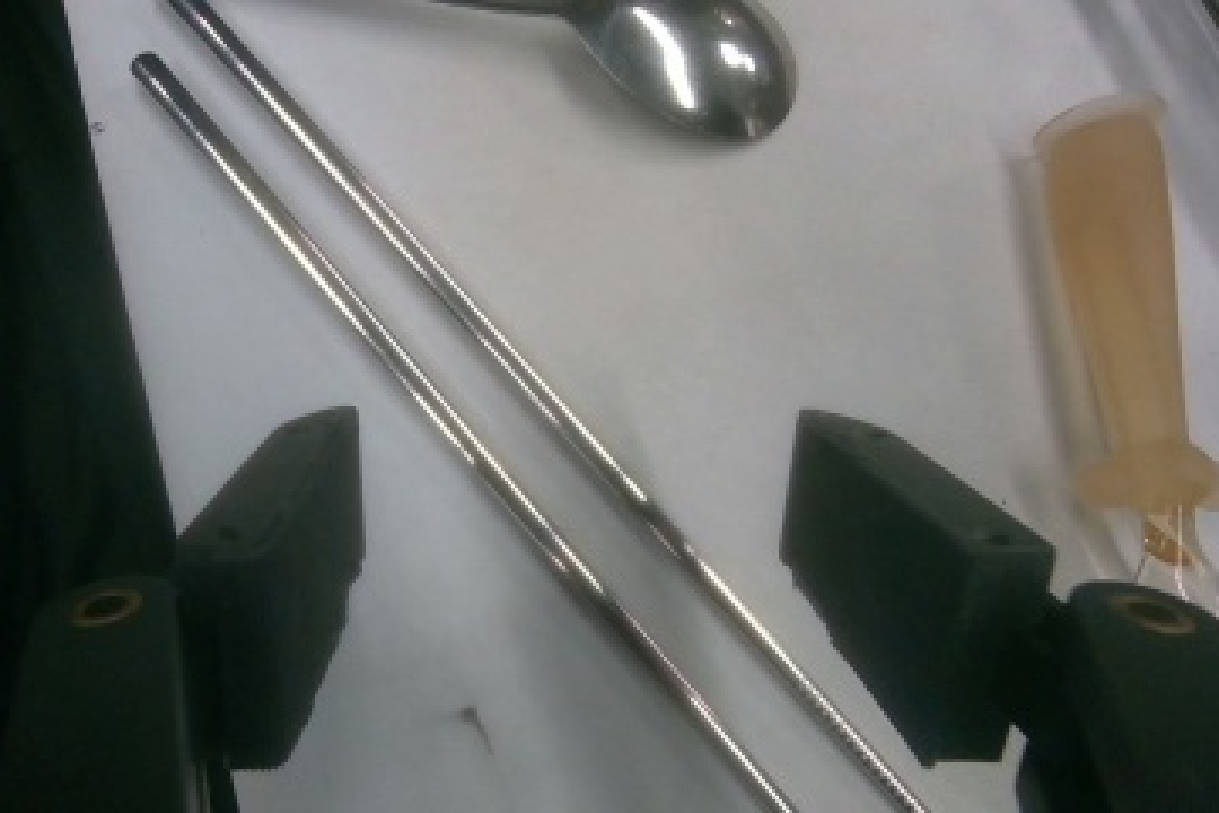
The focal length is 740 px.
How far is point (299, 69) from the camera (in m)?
0.17
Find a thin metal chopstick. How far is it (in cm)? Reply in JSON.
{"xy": [550, 401], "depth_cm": 14.9}
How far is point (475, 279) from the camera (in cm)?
15.4
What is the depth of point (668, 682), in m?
0.14
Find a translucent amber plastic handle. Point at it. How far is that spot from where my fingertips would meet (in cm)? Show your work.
Where the fingertips would meet: pixel (564, 463), depth ≈ 11.2 cm
Translucent amber plastic handle: pixel (1098, 147), depth ≈ 14.5 cm
Ahead = object depth - fingertip depth = 14.5 - 11.2 = 3.3 cm
Right of the fingertips ≈ 10.9 cm
Down from the fingertips ≈ -6.0 cm
Straight-line distance = sqrt(ahead^2 + right^2 + down^2) = sqrt(3.3^2 + 10.9^2 + (-6.0)^2) = 12.9 cm
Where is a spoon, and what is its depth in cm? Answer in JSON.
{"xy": [695, 55], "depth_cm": 15.7}
